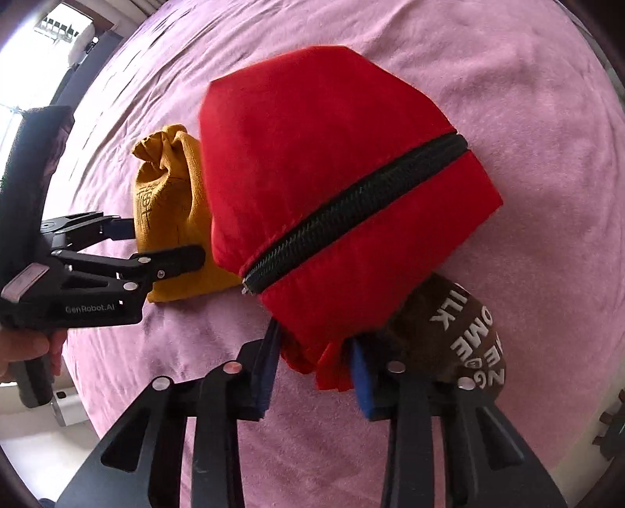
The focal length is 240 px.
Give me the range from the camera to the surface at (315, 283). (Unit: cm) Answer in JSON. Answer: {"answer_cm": 7.2}
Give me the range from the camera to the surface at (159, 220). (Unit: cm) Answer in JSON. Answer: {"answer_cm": 13.2}
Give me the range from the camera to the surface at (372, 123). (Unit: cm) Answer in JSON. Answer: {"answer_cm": 6.3}
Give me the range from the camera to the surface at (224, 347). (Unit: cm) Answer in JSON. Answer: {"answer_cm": 14.8}
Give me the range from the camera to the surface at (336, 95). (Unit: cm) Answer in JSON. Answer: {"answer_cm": 6.3}
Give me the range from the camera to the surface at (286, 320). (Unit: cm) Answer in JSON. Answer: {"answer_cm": 7.8}
